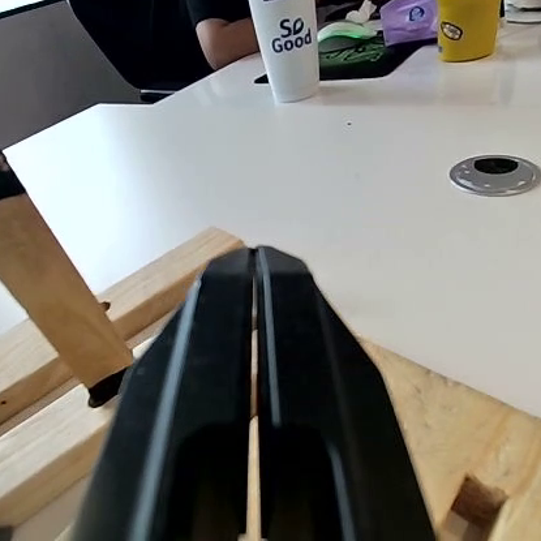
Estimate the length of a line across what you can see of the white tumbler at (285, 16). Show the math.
True size ≈ 7.8 cm
Opposite edges: (253, 20), (316, 13)
Size in the image = sqrt((316 - 253)^2 + (20 - 13)^2) = 63 px
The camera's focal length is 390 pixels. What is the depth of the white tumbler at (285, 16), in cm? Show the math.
Distance = focal length * true size / size in the image = 390 * 7.8 / 63 = 48.3 cm
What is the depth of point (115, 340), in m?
0.157
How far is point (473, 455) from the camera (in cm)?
12.0
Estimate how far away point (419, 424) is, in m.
0.131
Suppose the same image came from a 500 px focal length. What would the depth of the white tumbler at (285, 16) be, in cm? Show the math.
Distance = focal length * true size / size in the image = 500 * 7.8 / 63 = 61.9 cm
